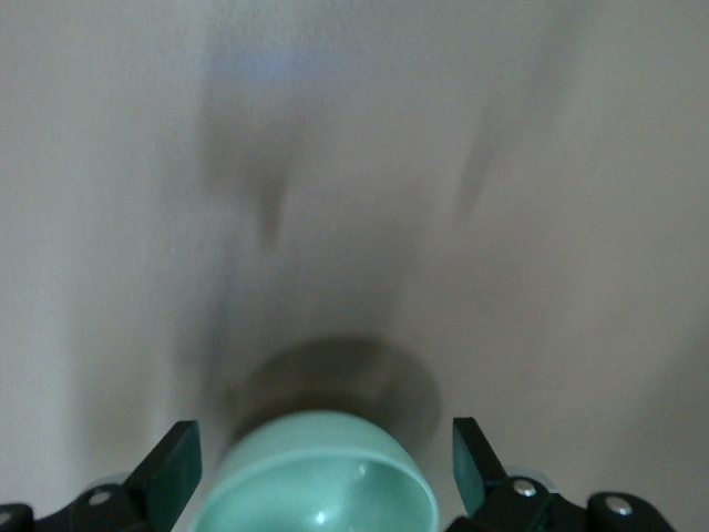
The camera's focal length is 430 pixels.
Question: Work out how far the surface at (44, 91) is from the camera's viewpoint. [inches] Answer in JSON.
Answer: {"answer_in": 7}

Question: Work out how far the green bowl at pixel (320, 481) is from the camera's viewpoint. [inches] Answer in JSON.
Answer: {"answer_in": 10}

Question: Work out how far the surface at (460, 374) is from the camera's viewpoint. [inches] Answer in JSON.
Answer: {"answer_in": 10}

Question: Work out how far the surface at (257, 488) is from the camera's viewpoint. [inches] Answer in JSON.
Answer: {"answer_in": 10}

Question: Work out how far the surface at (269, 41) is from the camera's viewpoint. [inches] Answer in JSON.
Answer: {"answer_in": 7}

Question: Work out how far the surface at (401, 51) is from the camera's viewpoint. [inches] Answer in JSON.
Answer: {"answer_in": 7}

